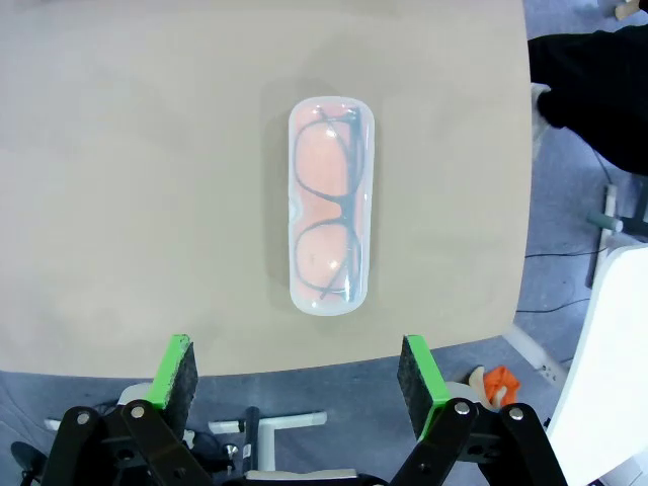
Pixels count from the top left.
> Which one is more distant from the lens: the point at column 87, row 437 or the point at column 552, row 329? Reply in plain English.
The point at column 552, row 329, I'd say.
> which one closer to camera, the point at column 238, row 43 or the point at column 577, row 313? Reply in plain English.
Going with the point at column 238, row 43.
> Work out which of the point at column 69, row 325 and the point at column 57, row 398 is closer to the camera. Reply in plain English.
Closer: the point at column 69, row 325
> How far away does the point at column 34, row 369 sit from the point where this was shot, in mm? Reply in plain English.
Roughly 292 mm from the viewpoint.
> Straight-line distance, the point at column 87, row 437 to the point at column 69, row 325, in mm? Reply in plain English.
Around 281 mm.
